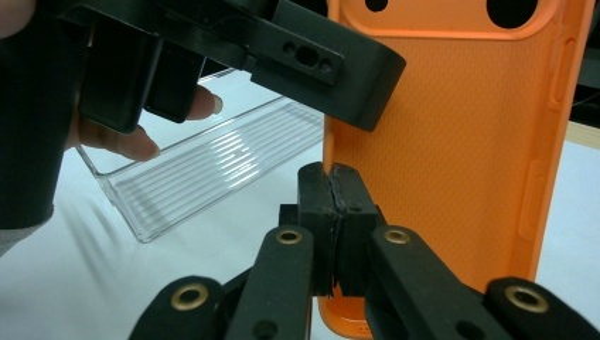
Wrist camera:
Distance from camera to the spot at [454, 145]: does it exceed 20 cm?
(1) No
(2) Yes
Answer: 1
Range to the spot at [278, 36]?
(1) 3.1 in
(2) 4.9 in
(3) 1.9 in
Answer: 1
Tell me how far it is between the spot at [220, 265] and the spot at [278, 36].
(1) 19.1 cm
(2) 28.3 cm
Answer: 1
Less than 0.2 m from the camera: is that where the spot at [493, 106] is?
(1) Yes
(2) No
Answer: 1
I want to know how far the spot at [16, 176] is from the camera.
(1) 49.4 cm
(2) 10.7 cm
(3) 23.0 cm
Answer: 2
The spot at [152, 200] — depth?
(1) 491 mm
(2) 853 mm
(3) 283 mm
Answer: 3
